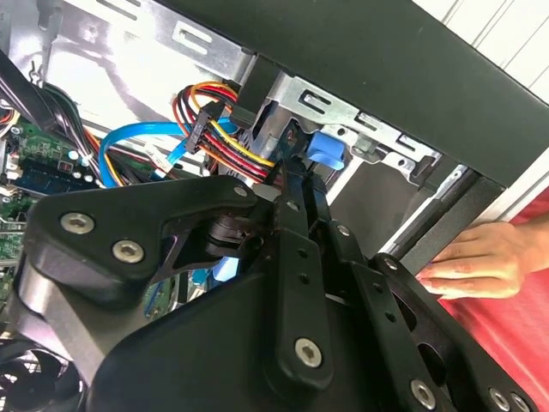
Operator: Guess how far the surface at (417, 33) is from the lens.
Robot: About 11.0 centimeters.
Operator: The surface at (221, 366) is how far from the camera?
Robot: About 6.1 centimeters.
Operator: Find how much deeper the surface at (171, 48) is than the surface at (232, 352) in this image.
Robot: About 4.3 centimeters.
Operator: Is the gap between the camera and the surface at (264, 202) smaller than 30 centimeters? (Y/N)
Robot: Y.
Operator: How far does the camera sit from the surface at (491, 211)?
Robot: About 42.1 centimeters.
